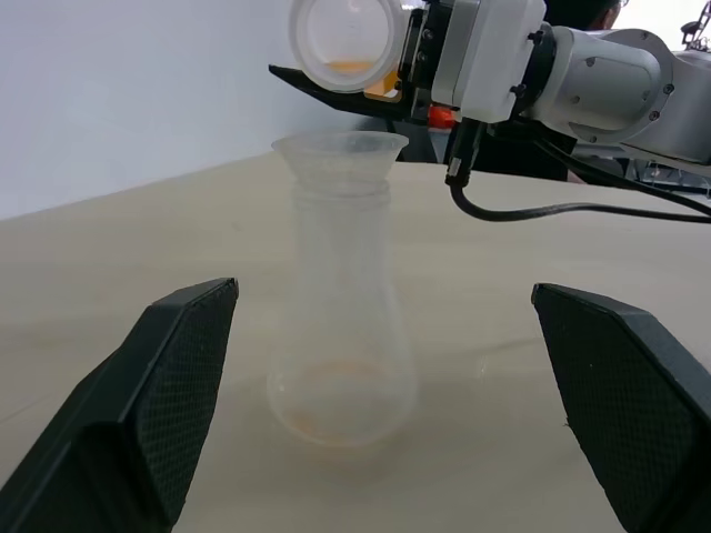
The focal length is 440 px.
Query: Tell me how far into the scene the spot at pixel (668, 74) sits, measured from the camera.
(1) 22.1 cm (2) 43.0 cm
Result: (1) 22.1 cm
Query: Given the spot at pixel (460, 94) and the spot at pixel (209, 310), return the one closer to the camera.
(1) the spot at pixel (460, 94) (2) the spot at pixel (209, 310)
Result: (2) the spot at pixel (209, 310)
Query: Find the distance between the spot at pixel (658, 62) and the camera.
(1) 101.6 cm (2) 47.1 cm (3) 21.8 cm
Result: (3) 21.8 cm
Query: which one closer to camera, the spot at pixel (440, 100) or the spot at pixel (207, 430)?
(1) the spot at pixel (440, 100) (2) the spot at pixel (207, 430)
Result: (2) the spot at pixel (207, 430)
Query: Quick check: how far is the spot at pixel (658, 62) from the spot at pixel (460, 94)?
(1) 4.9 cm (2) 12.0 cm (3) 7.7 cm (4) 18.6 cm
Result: (2) 12.0 cm
